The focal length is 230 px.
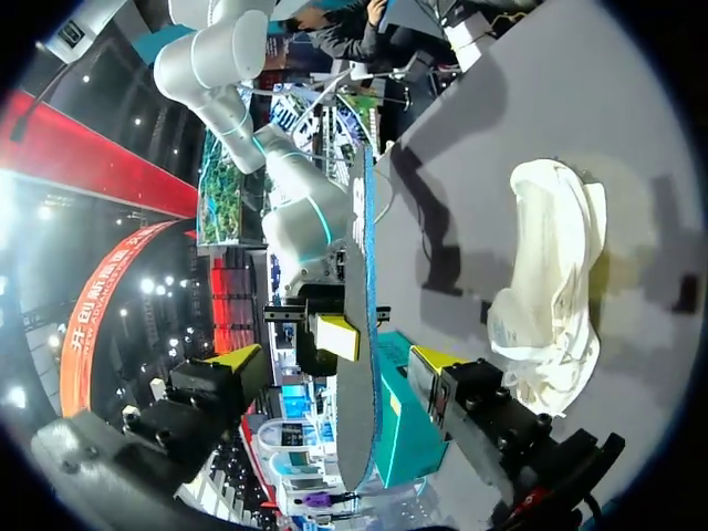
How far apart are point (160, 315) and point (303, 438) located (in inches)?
168.49

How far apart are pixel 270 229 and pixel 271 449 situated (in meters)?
5.55

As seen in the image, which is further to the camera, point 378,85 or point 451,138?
point 378,85

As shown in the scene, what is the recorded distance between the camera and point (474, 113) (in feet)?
1.02

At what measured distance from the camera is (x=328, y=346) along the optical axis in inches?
6.42

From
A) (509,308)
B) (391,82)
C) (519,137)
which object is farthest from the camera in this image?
(391,82)

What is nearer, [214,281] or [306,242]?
[306,242]

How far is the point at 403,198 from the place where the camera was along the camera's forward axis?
65.5 cm

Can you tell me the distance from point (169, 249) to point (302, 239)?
5.70 m

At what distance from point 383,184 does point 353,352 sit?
2.491 ft

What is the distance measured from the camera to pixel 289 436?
4249 mm

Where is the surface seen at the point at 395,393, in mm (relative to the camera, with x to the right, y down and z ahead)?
(91, 236, 378)

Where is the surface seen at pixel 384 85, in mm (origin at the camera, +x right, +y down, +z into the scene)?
(501, -2337, 2376)

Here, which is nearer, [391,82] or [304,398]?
[391,82]

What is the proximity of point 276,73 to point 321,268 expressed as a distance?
541.1 centimetres

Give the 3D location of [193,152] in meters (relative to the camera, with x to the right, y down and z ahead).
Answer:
(-4.150, -3.056, 4.820)

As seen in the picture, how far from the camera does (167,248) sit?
426.4 centimetres

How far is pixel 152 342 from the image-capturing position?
11.689 feet

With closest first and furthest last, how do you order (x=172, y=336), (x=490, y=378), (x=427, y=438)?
(x=490, y=378)
(x=427, y=438)
(x=172, y=336)

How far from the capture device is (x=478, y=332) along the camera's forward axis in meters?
0.35

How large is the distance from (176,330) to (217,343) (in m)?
1.40

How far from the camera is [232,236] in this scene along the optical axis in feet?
7.04

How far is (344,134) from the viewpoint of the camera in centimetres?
226.3
